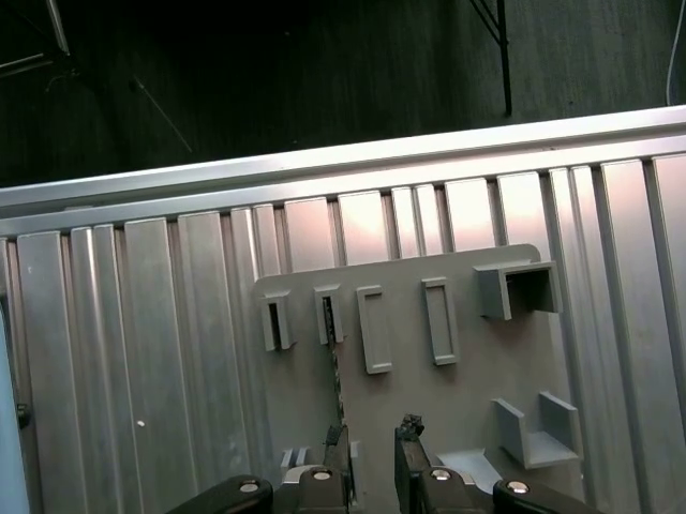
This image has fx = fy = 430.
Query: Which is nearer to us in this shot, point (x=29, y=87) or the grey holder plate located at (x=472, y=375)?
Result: grey holder plate located at (x=472, y=375)
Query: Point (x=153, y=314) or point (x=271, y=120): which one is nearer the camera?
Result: point (x=153, y=314)
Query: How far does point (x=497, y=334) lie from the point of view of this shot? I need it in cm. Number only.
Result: 30.4
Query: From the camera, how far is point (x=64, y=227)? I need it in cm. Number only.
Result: 30.8
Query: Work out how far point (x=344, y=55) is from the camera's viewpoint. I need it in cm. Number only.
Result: 116.2
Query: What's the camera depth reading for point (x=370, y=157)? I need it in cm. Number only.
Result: 31.3
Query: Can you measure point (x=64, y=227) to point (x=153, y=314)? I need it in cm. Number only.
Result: 9.2
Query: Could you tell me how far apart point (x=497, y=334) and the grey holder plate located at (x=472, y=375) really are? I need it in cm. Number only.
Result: 3.5
